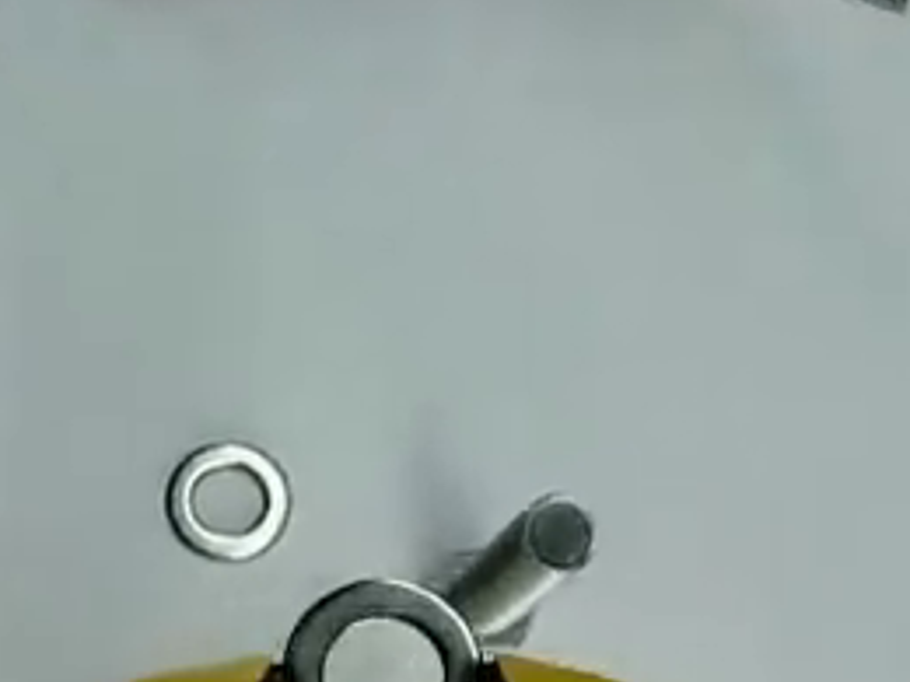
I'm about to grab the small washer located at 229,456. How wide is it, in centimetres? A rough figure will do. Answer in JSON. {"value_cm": 4}
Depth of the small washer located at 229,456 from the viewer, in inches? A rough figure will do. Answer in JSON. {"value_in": 9}
